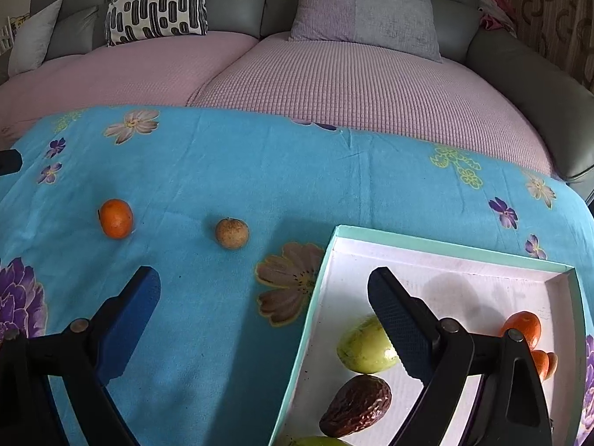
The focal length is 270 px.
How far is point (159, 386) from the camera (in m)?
0.133
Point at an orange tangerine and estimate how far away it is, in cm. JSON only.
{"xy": [116, 217], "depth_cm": 20.6}
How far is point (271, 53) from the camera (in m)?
0.526
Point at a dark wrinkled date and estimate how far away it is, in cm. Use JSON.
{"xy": [357, 404], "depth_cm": 10.1}
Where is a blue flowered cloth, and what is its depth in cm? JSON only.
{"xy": [219, 178], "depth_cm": 26.0}
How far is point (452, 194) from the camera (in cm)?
23.3
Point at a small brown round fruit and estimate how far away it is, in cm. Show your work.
Position in the image: (232, 232)
Edge pixels: (214, 231), (249, 236)
Size in pixels = sqrt((249 - 214)^2 + (236 - 231)^2) = 35 px
Actual size: about 2.7 cm
Distance from the camera = focal length * actual size / size in pixels = 270 * 2.7 / 35 = 20.8 cm
